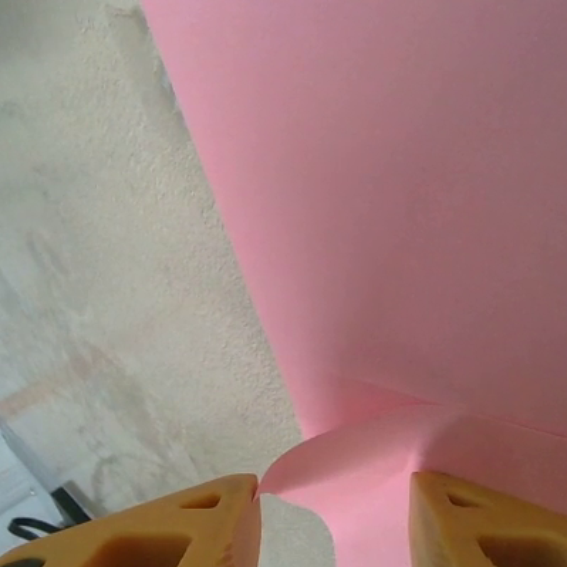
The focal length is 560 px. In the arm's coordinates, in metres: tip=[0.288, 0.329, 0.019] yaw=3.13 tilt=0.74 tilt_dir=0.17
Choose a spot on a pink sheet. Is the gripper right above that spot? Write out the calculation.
Pink sheet: pixel (500, 176)
Where the gripper would land: (339, 496)
Error right in the picture: about 0.015 m
Error up in the picture: about 0.059 m
Picture right, in the arm's axes = (cos(yaw), sin(yaw)) = (cos(3.13), sin(3.13)) = (-1.000, 0.012)
Picture up, in the arm's axes = (-sin(yaw), cos(yaw)) = (-0.012, -1.000)
Move = error right * picture right + error up * picture up = 0.015 * (-1.000, 0.012) + 0.059 * (-0.012, -1.000) = (-0.016, -0.059) m
New position = tip + move = (0.288, 0.329) + (-0.016, -0.059) = (0.272, 0.270) m
Length of the move = sqrt((-0.016)^2 + (-0.059)^2) = 0.061 m
Lined up (within 0.02 m)? 0.061 >= 0.02, so no
